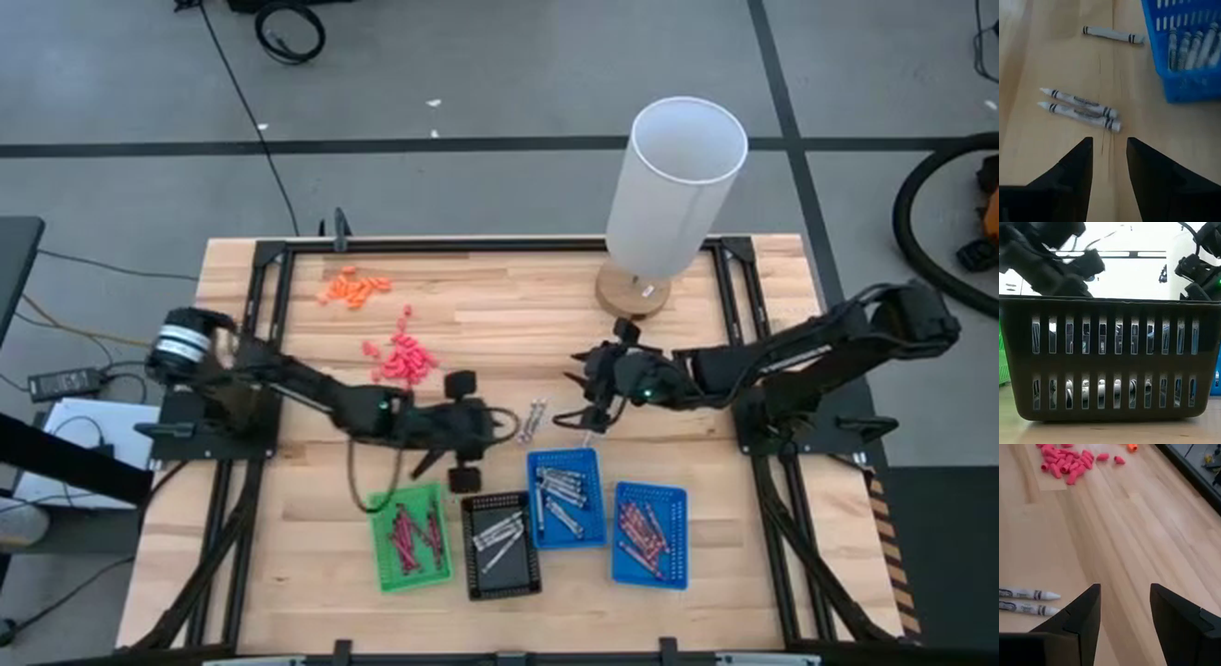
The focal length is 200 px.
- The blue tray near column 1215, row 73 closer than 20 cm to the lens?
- yep
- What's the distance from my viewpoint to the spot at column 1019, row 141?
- 19.1 cm
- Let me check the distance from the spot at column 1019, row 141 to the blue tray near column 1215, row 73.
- 17.7 cm
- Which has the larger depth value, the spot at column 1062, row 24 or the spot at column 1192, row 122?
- the spot at column 1062, row 24
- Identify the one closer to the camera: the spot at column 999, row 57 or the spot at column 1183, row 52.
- the spot at column 1183, row 52
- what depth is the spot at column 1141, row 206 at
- 8.6 cm
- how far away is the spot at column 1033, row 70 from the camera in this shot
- 23.5 cm
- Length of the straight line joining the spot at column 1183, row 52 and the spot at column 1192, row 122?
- 7.1 cm
